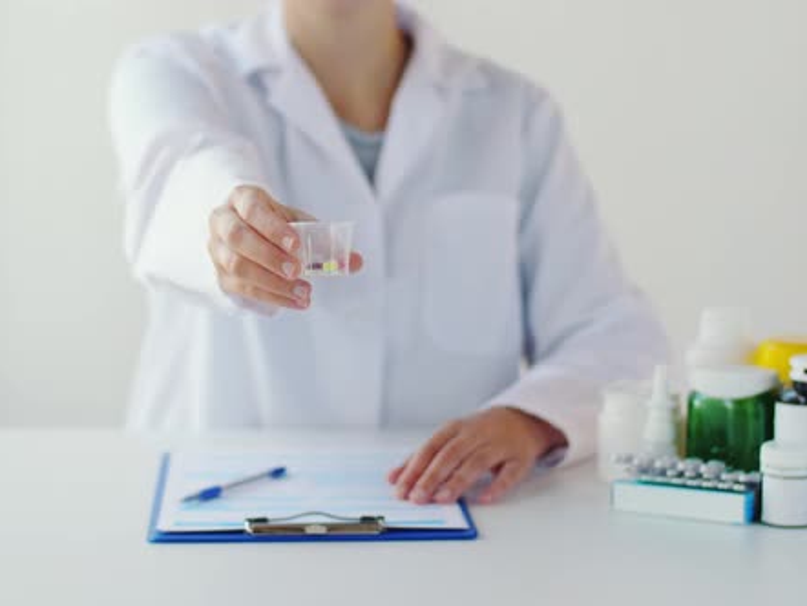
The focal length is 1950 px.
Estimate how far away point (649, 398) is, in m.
1.539
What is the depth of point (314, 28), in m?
1.902
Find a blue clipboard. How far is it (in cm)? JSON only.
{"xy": [291, 537], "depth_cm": 137.7}
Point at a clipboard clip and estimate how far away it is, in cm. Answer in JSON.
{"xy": [316, 526], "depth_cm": 138.3}
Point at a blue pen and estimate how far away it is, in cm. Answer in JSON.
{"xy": [232, 484], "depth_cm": 149.6}
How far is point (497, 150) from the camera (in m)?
1.890
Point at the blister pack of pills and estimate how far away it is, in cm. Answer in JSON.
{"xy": [685, 490], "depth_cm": 142.7}
